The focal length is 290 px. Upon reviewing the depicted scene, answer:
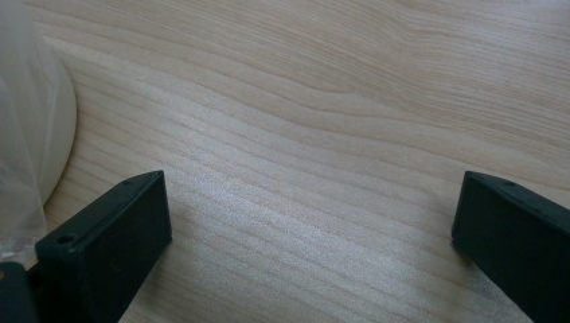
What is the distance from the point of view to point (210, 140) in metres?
0.114

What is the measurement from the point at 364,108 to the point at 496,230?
0.065 metres

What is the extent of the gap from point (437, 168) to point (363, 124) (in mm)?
32

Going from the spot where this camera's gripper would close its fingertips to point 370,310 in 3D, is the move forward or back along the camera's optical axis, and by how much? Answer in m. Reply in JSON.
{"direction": "back", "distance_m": 0.022}

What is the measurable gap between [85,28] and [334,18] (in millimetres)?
119

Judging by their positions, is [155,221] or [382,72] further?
[382,72]

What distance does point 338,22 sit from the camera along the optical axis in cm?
13.8

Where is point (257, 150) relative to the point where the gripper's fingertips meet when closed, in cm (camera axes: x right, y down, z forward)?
(-1.9, -1.1, 0.0)

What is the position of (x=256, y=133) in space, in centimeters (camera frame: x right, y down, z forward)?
(-1.1, -1.1, 11.5)

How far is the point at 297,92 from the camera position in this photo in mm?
123

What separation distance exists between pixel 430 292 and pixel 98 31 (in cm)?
17.6

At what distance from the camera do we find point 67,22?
0.463 feet

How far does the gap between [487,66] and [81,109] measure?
175 mm

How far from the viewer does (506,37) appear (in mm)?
133

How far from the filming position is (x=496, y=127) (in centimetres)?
11.5

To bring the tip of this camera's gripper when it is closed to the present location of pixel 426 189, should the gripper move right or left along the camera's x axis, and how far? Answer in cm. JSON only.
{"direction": "right", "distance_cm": 4.3}

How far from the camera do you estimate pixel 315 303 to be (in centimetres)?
9.2

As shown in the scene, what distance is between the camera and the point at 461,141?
4.44 inches

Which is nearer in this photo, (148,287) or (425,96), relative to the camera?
(148,287)

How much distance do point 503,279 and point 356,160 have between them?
0.056 metres

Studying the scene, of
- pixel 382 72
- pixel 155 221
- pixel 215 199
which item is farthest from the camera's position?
pixel 382 72

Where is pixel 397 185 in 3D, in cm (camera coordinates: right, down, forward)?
(4.1, 0.9, 10.6)

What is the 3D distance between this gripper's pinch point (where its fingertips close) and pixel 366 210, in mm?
25

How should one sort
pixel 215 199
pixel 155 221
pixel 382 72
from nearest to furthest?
1. pixel 155 221
2. pixel 215 199
3. pixel 382 72

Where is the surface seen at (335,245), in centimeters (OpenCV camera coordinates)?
(1.7, 2.8, 9.8)

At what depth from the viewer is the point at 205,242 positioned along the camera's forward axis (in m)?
0.099

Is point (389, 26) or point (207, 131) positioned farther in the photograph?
point (389, 26)
